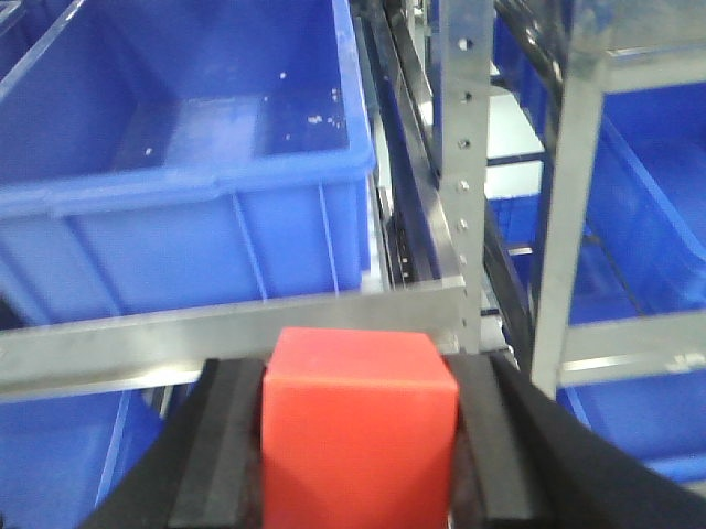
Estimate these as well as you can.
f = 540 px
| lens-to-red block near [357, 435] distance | 95 millimeters |
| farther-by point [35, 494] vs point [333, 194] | 442 millimeters |
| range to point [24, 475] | 903 millimeters |
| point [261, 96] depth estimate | 834 millimeters |
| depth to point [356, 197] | 451 millimeters |
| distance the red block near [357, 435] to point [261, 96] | 796 millimeters |
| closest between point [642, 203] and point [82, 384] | point [82, 384] |
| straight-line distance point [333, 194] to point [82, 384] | 343 millimeters |
